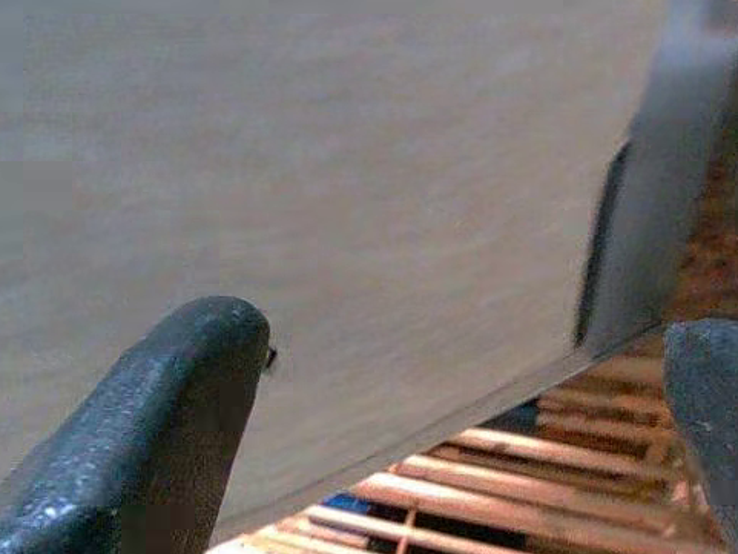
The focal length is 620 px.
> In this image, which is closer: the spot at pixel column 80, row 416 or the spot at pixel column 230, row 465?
The spot at pixel column 80, row 416
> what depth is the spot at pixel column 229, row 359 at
Around 0.088 m
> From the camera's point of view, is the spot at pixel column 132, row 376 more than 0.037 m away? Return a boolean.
True
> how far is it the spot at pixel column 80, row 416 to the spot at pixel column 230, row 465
Around 0.030 m
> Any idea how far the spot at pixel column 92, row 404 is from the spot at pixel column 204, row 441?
Around 0.014 m
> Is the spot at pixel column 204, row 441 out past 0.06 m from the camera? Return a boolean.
True
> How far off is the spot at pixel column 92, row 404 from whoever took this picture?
Around 0.069 m
